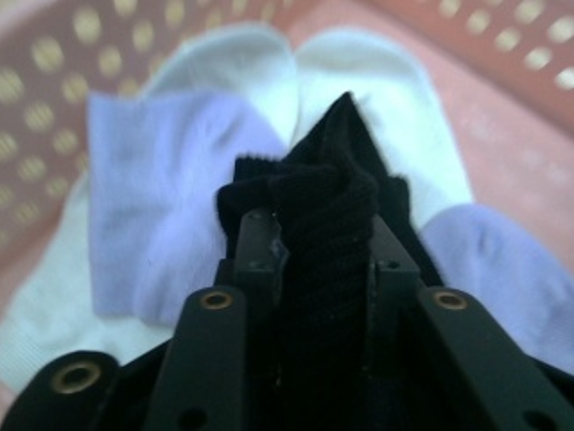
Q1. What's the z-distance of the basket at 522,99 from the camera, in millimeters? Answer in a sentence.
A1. The distance between the lens and the basket at 522,99 is 184 mm.

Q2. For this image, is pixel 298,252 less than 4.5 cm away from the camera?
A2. no

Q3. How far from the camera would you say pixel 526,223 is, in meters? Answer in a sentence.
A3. From the lens, pixel 526,223 is about 0.167 m away.

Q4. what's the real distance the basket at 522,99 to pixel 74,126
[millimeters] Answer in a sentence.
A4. The 3D distance between the basket at 522,99 and pixel 74,126 comes to 194 mm.

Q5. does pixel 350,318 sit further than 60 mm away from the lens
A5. yes

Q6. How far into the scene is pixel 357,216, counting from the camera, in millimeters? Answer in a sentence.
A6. Pixel 357,216 is at a depth of 86 mm.

